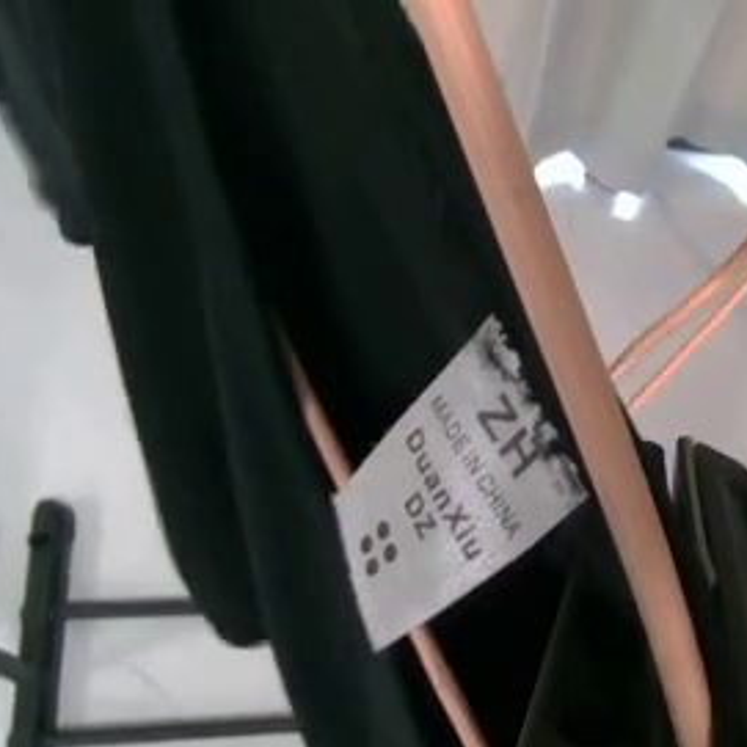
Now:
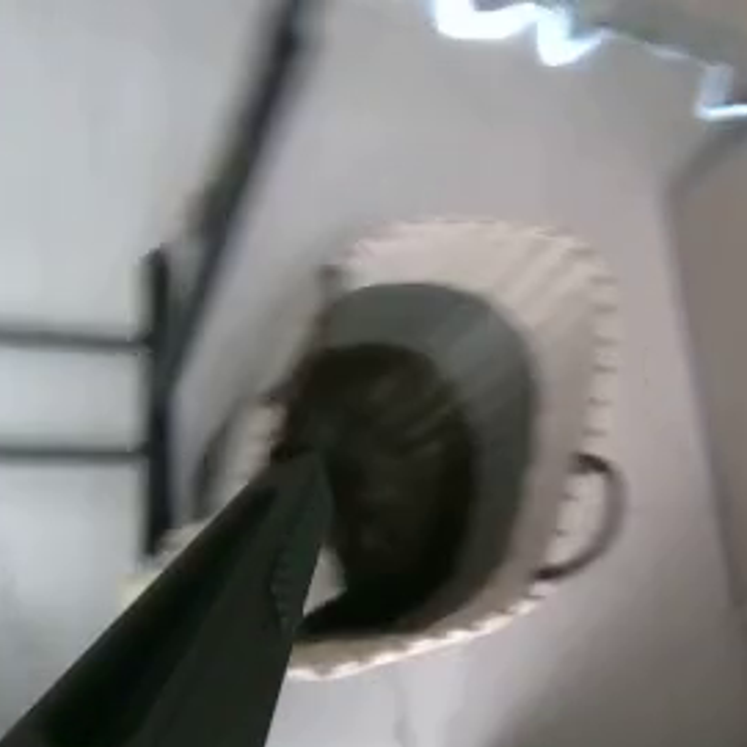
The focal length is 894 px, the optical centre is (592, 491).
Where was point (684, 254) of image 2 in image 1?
out of view
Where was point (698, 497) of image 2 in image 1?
out of view
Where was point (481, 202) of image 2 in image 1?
out of view
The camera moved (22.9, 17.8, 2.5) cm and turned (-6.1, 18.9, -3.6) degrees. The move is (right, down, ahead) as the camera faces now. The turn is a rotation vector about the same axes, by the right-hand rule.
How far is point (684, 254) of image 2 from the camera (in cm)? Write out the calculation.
In image 1: out of view, so can't triangulate
Estimated depth ~ 163.7 cm
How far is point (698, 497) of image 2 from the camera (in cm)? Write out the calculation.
In image 1: out of view, so can't triangulate
Estimated depth ~ 156.5 cm
